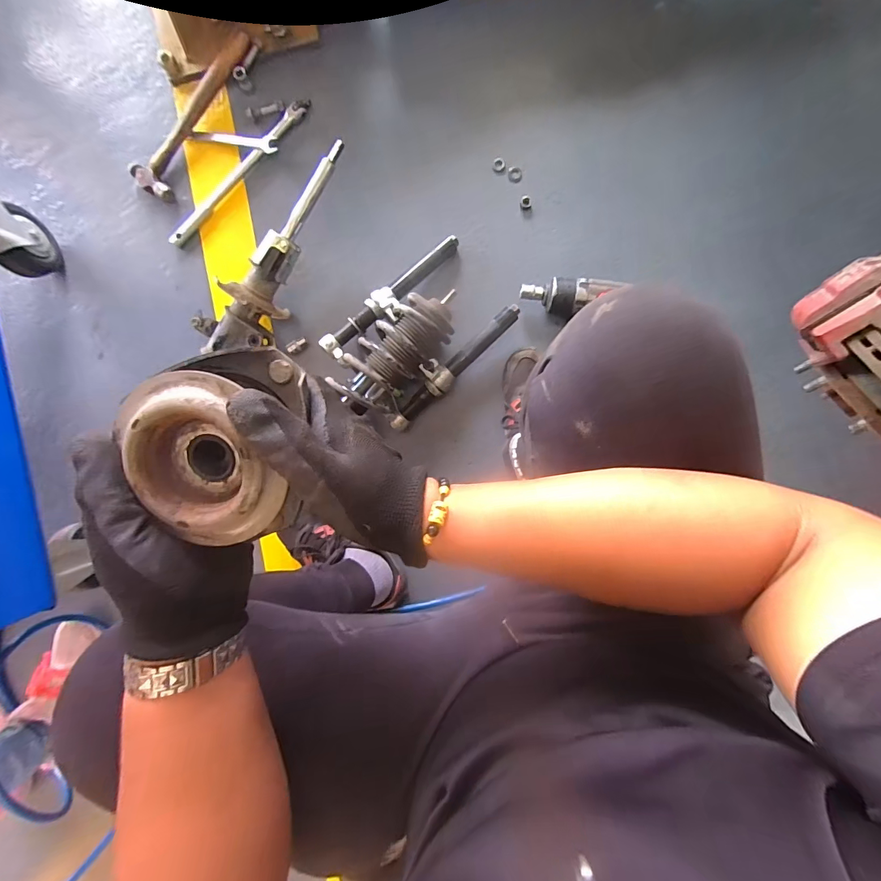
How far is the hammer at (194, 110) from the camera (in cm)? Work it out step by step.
Opposite edges: (241, 32), (155, 196)
True size parallel to the image plane ≈ 34.8 cm
Apparent size = √((241 - 155)² + (196 - 32)²) = 185 px
Focal length ≈ 400 px
Distance from the camera = focal length × true size / apparent size = 400 × 34.8 / 185 = 75.2 cm
